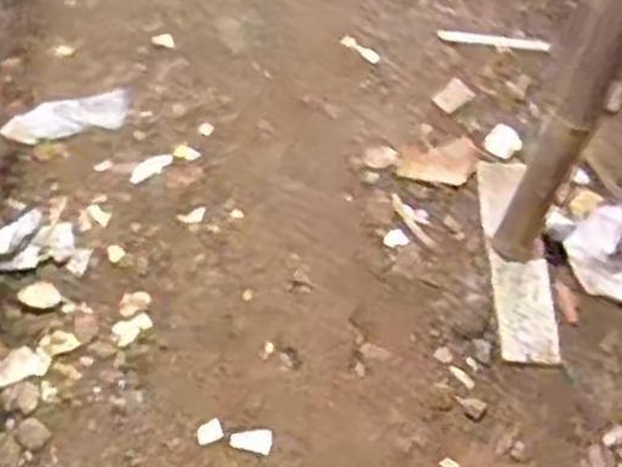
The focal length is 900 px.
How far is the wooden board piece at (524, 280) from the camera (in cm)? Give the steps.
Opposite edges: (504, 162), (532, 366)
Physical size: about 34.9 cm
Size in pixels = sqrt((532 - 504)^2 + (366 - 162)^2) = 206 px
Depth = focal length * physical size / size in pixels = 900 * 34.9 / 206 = 152.5 cm
